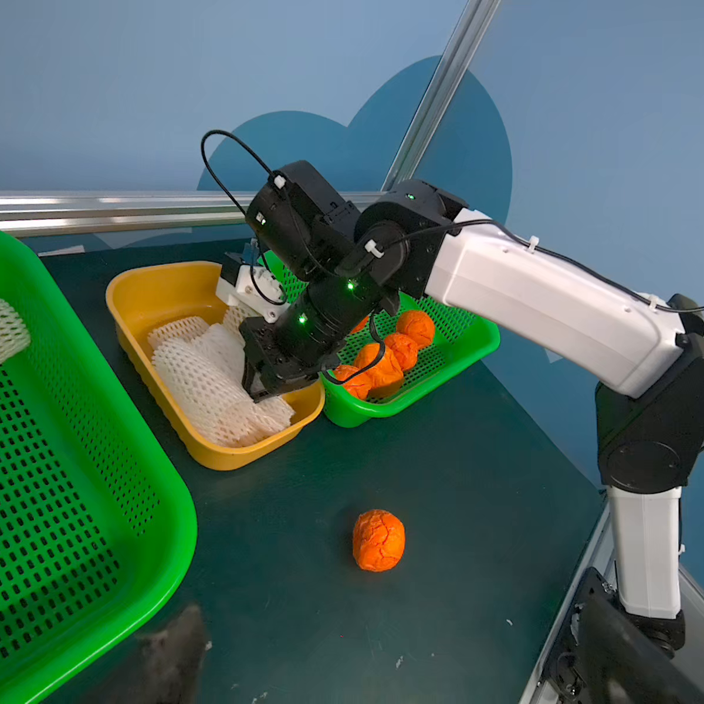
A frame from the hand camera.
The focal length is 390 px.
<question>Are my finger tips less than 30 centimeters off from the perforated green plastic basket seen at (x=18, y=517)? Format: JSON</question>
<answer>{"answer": false}</answer>
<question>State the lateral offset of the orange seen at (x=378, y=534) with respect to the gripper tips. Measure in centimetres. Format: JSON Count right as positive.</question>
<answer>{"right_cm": -1.6}</answer>
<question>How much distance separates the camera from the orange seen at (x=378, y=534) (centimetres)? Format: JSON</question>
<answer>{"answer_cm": 42.1}</answer>
